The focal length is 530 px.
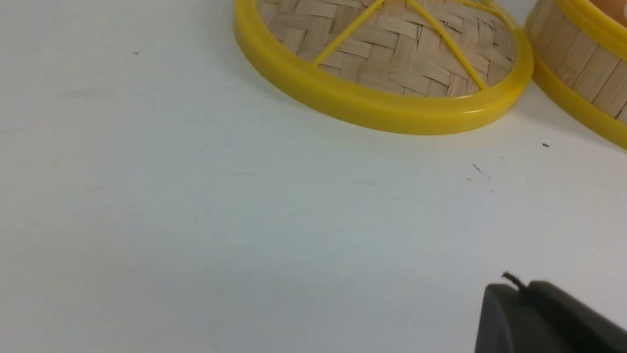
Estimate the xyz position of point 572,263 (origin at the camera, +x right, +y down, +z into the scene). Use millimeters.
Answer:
(134, 45, 278)

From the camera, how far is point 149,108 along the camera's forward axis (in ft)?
0.990

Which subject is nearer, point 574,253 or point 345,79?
point 574,253

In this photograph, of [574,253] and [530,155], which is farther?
[530,155]

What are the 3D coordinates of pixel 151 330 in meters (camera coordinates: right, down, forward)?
(-0.063, 0.060, 0.208)

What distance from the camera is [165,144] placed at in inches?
11.14

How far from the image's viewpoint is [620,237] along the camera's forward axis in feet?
0.984

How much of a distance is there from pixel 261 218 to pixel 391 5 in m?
0.191

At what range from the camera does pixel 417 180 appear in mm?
302

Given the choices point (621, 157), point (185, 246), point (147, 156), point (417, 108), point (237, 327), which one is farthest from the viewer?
point (621, 157)

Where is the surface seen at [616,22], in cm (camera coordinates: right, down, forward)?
(19.2, -9.8, 34.5)

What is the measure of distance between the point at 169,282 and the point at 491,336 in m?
0.153

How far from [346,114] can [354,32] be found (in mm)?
61

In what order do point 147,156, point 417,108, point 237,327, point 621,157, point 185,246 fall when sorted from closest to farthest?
point 237,327, point 185,246, point 147,156, point 417,108, point 621,157

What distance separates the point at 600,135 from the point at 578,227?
0.105 meters

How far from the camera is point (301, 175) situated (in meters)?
0.287

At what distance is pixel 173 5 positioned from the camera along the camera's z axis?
388 millimetres

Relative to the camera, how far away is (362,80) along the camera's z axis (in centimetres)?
32.8

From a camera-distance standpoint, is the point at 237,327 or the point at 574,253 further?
the point at 574,253

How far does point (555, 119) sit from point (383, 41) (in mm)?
135

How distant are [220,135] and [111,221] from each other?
8.1 centimetres

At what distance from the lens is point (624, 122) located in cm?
35.9

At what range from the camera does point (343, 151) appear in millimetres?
307
